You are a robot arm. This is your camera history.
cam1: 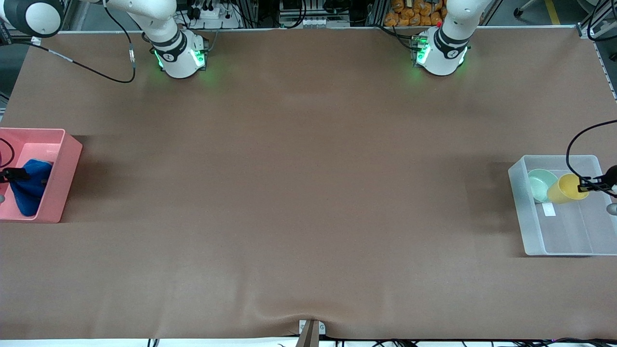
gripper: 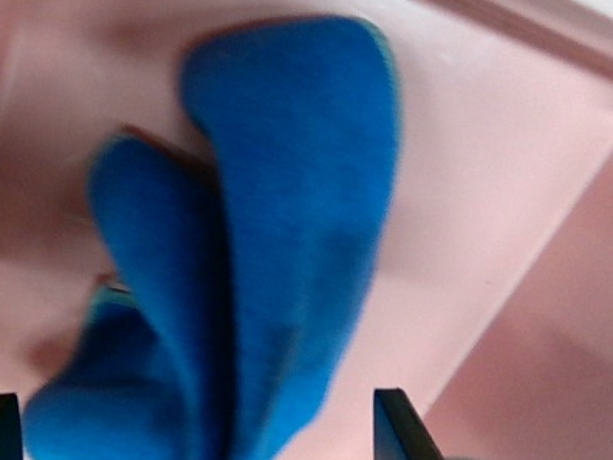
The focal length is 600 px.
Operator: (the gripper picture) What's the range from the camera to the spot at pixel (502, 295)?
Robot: Maybe 265mm.
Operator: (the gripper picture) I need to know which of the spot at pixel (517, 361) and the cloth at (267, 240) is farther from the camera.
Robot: The farther one is the spot at pixel (517, 361).
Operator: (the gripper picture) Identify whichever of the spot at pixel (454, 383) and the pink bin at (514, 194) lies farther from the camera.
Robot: My answer is the spot at pixel (454, 383).
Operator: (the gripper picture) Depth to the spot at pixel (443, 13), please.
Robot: Around 204mm.
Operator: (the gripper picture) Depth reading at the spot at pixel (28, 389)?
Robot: It's about 260mm away.
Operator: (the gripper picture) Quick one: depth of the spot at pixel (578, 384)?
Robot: About 222mm from the camera.
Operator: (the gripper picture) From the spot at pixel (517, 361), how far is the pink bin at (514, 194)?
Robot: Roughly 66mm.
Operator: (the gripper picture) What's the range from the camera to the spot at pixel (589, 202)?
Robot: Maybe 240mm.
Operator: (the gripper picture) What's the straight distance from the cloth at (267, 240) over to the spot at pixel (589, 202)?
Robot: I get 138mm.
